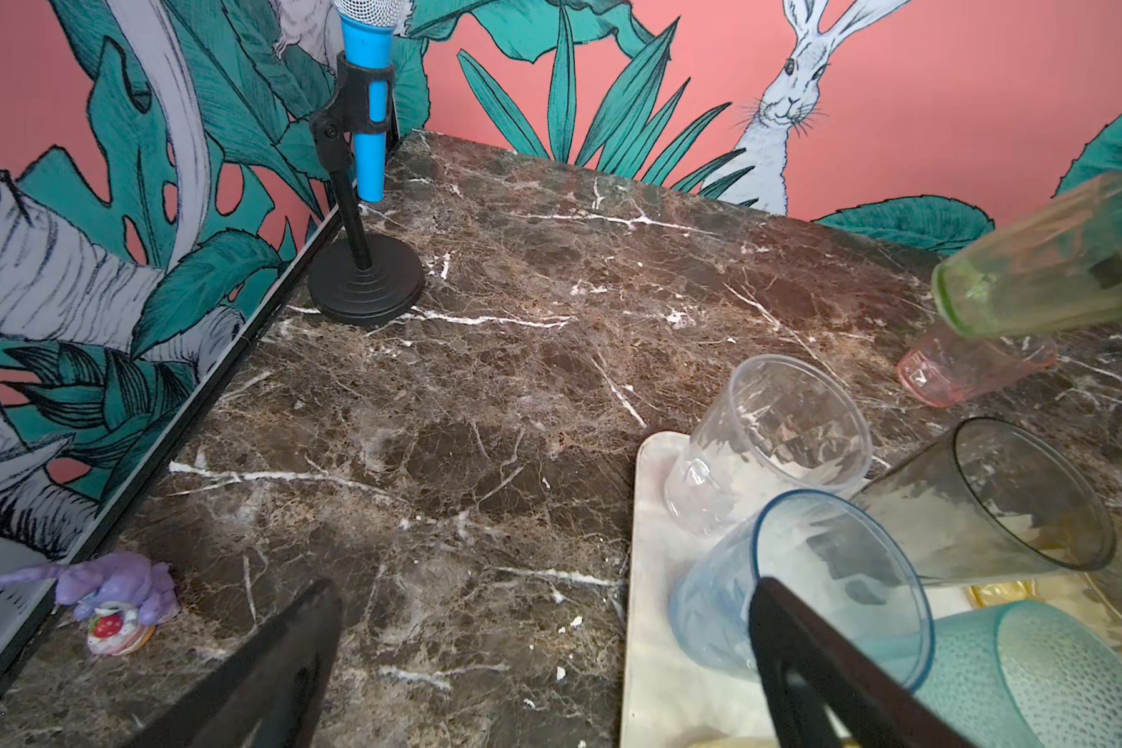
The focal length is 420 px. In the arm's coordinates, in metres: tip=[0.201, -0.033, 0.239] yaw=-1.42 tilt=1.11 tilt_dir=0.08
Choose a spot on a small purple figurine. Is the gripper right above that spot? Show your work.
Small purple figurine: pixel (117, 587)
Going straight down, the gripper lands at: (487, 665)
Error right in the image ≈ -0.210 m
Error up in the image ≈ 0.031 m
Image right, in the arm's axes = (cos(yaw), sin(yaw)) = (cos(-1.42), sin(-1.42)) = (0.150, -0.989)
Image up, in the arm's axes = (-sin(yaw), cos(yaw)) = (0.989, 0.150)
Move = error right · image right + error up · image up = -0.210 · (0.150, -0.989) + 0.031 · (0.989, 0.150) = (-0.001, 0.212) m
Target = tip + move = (0.201, -0.033) + (-0.001, 0.212) = (0.200, 0.179) m
Distance to move = √((-0.001)² + 0.212²) = 0.212 m
Lined up (within 0.02 m)? 0.212 ≥ 0.02, so no
